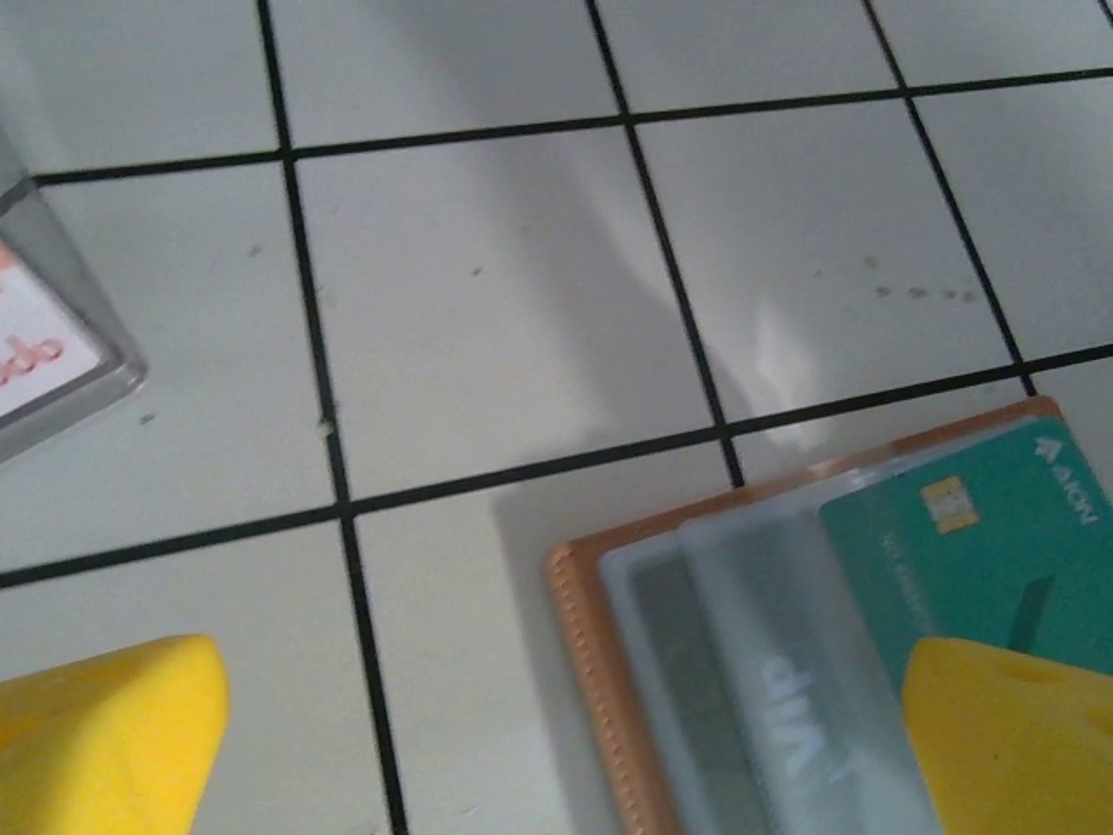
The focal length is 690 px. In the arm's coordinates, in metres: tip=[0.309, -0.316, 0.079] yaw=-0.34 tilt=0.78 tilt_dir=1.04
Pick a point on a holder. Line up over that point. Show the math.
Holder: at (713, 670)
Spot straight below the gripper: (504, 656)
Gap right in the image ≈ 0.049 m
Gap up in the image ≈ -0.003 m
Image right, in the arm's axes = (cos(yaw), sin(yaw)) = (cos(-0.34), sin(-0.34)) = (0.943, -0.333)
Image up, in the arm's axes = (-sin(yaw), cos(yaw)) = (0.333, 0.943)
Move = gap right * image right + gap up * image up = 0.049 * (0.943, -0.333) + (-0.003) * (0.333, 0.943) = (0.045, -0.019) m
Target = tip + move = (0.309, -0.316) + (0.045, -0.019) = (0.354, -0.335) m
Distance to move = sqrt(0.045^2 + (-0.019)^2) = 0.049 m
Lined up before the move (within 0.02 m)? 0.049 >= 0.02, so no
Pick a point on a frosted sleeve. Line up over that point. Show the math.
Frosted sleeve: at (783, 714)
Spot straight below the gripper: (504, 656)
Gap right in the image ≈ 0.066 m
Gap up in the image ≈ -0.013 m
Image right, in the arm's axes = (cos(yaw), sin(yaw)) = (cos(-0.34), sin(-0.34)) = (0.943, -0.333)
Image up, in the arm's axes = (-sin(yaw), cos(yaw)) = (0.333, 0.943)
Move = gap right * image right + gap up * image up = 0.066 * (0.943, -0.333) + (-0.013) * (0.333, 0.943) = (0.058, -0.034) m
Target = tip + move = (0.309, -0.316) + (0.058, -0.034) = (0.367, -0.350) m
Distance to move = sqrt(0.058^2 + (-0.034)^2) = 0.067 m
Lined up before the move (within 0.02 m)? 0.067 >= 0.02, so no
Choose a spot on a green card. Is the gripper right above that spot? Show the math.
Green card: at (974, 548)
Spot straight below the gripper: (504, 656)
Gap right in the image ≈ 0.124 m
Gap up in the image ≈ 0.028 m
Image right, in the arm's axes = (cos(yaw), sin(yaw)) = (cos(-0.34), sin(-0.34)) = (0.943, -0.333)
Image up, in the arm's axes = (-sin(yaw), cos(yaw)) = (0.333, 0.943)
Move = gap right * image right + gap up * image up = 0.124 * (0.943, -0.333) + 0.028 * (0.333, 0.943) = (0.126, -0.015) m
Target = tip + move = (0.309, -0.316) + (0.126, -0.015) = (0.435, -0.331) m
Distance to move = sqrt(0.126^2 + (-0.015)^2) = 0.127 m
Lined up (within 0.02 m)? 0.127 >= 0.02, so no
